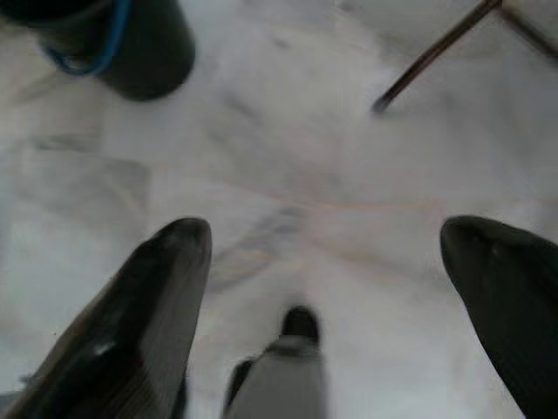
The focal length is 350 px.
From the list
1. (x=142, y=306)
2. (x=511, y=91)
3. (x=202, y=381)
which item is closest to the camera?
(x=142, y=306)

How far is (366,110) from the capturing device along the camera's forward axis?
0.679 meters

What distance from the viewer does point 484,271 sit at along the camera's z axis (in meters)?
0.078

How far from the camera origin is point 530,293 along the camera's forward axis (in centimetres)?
6.5

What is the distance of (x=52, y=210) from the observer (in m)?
0.822

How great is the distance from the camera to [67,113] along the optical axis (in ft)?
2.768

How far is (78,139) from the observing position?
2.744 feet

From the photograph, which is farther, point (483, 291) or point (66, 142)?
point (66, 142)

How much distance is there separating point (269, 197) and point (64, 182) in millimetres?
510

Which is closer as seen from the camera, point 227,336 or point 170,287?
point 170,287

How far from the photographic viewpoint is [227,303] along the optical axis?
649mm

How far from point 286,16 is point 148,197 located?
0.507 meters

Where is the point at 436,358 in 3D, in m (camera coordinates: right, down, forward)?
(0.266, 0.255, 0.593)

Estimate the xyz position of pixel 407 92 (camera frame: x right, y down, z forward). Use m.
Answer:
(0.252, -0.220, 0.687)

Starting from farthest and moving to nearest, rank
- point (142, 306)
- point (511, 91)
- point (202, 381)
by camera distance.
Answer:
point (511, 91) > point (202, 381) > point (142, 306)

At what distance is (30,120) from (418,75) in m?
0.880

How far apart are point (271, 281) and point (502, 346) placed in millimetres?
581

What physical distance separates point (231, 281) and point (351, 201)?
0.264 m

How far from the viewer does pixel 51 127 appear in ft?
2.769

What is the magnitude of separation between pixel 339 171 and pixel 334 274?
0.614 feet

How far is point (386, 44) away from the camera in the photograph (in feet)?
2.329

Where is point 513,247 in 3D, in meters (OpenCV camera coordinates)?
(0.047, 0.008, 0.070)
